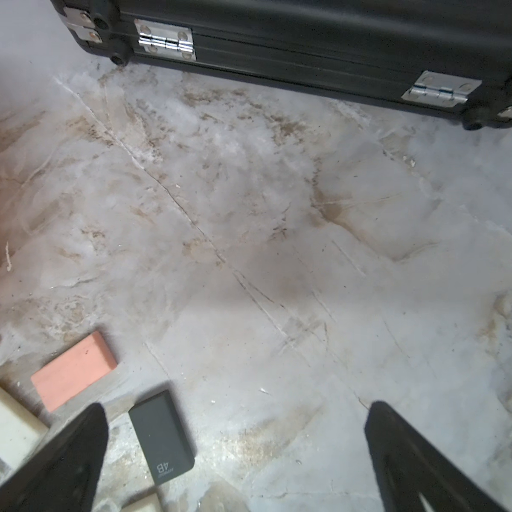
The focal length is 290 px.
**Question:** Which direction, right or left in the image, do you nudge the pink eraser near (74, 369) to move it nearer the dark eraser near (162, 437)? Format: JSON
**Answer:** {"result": "right"}

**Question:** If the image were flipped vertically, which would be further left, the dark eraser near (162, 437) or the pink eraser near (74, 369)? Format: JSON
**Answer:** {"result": "the pink eraser"}

